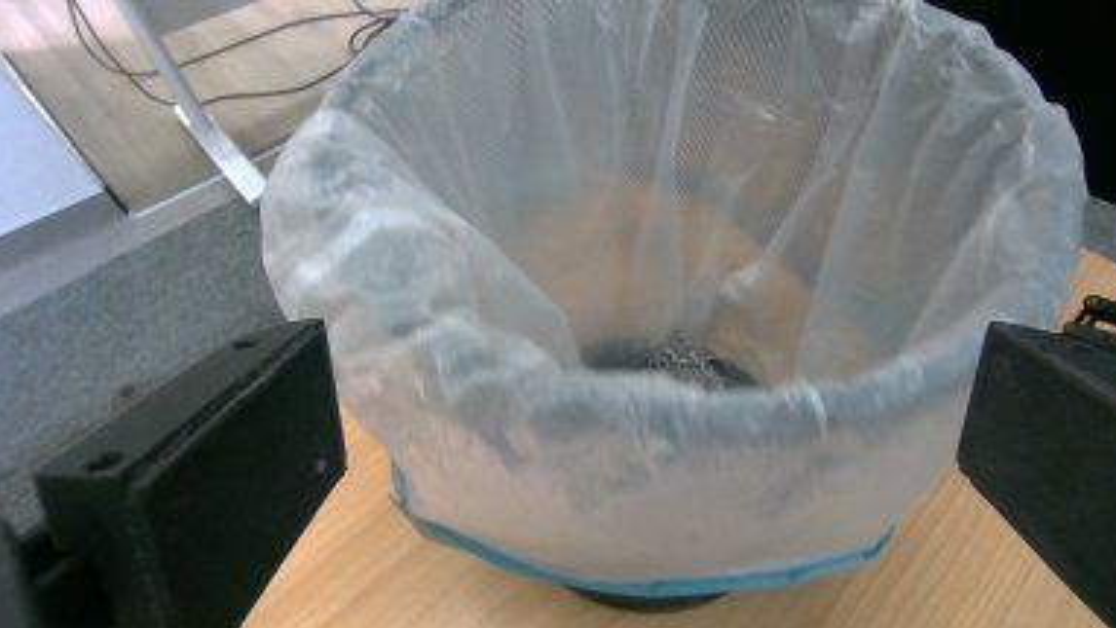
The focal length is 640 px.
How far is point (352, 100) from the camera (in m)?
0.207
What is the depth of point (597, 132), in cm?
31.0
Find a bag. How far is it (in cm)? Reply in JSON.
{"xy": [679, 290], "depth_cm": 39.4}
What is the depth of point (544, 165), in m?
0.306
